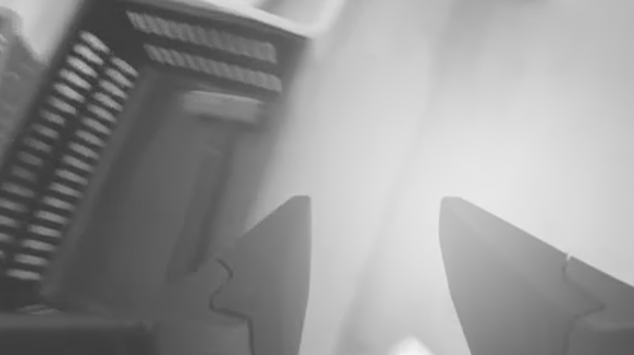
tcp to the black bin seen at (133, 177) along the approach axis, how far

0.128 m

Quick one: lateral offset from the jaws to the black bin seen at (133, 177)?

0.111 m to the left

